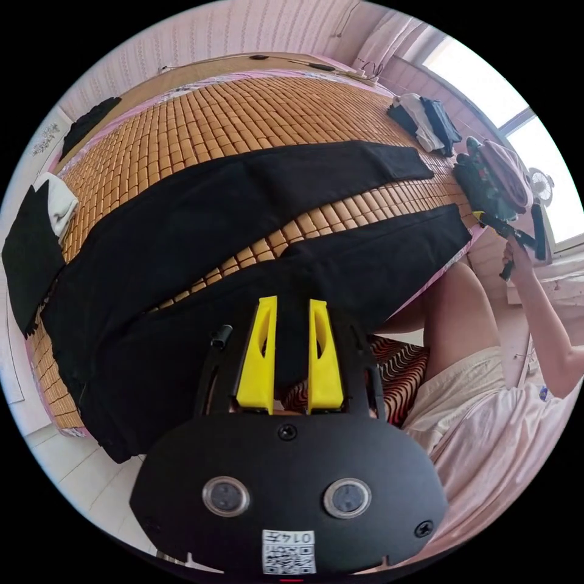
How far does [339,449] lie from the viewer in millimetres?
40

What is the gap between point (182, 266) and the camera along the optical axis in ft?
0.685

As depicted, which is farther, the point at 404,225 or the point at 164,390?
the point at 404,225

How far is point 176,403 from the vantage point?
181mm

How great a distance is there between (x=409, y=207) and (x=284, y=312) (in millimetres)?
379

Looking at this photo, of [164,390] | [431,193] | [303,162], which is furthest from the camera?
[431,193]

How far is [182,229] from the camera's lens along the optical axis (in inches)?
8.20

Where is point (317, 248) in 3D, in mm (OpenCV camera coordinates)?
(34, -72, 244)

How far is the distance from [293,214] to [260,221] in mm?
53

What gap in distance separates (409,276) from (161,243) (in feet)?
1.379

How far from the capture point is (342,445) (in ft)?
0.135

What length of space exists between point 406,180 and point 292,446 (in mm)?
547

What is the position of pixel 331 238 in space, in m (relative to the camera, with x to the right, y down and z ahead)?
(0.059, -0.093, 0.255)

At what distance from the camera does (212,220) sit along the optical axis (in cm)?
22.1

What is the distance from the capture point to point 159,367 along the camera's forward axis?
18.2 cm

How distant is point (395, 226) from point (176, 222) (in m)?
0.386

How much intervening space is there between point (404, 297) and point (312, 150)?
1.137ft

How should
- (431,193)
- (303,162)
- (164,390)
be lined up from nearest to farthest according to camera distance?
1. (164,390)
2. (303,162)
3. (431,193)

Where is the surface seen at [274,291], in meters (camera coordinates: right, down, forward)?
(-0.027, -0.009, 0.224)

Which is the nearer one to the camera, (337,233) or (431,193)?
(337,233)

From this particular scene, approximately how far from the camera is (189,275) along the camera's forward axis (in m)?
0.212

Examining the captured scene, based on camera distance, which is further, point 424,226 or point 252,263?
point 424,226

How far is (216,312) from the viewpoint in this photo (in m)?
0.209
